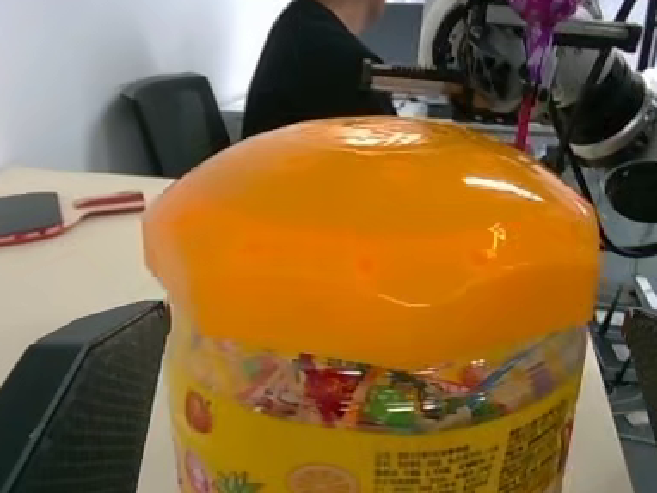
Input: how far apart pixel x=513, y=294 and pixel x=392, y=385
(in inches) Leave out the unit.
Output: 1.3
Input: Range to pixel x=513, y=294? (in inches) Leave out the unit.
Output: 5.9
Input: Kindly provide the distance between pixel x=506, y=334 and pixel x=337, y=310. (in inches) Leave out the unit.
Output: 1.5
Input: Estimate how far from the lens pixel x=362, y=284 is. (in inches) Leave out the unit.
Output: 5.7
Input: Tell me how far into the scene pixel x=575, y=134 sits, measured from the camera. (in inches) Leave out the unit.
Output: 16.1
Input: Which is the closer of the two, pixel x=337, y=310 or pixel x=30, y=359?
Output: pixel x=30, y=359
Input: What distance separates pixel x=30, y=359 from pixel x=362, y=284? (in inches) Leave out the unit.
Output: 3.2
